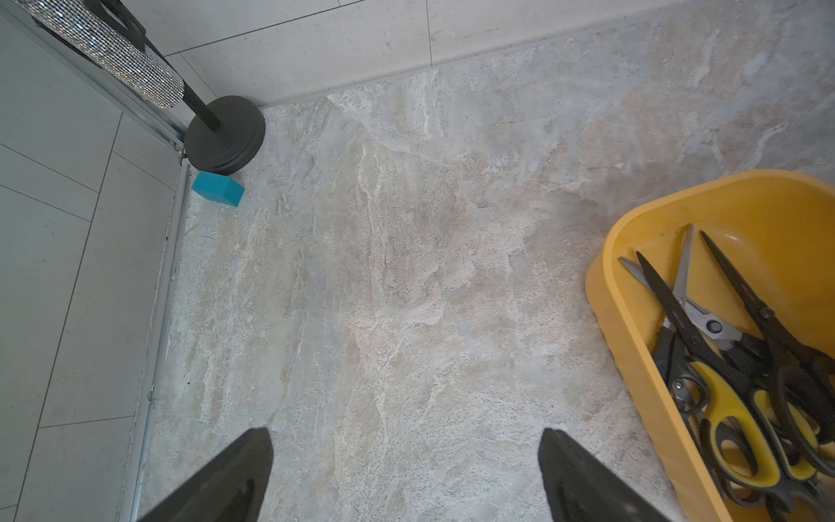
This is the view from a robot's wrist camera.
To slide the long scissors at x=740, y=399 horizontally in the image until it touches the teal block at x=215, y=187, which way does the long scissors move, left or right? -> left
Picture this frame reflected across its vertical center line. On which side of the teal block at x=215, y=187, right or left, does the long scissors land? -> left
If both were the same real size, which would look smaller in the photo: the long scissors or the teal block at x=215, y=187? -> the teal block
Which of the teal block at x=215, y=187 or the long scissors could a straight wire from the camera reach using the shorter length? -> the long scissors
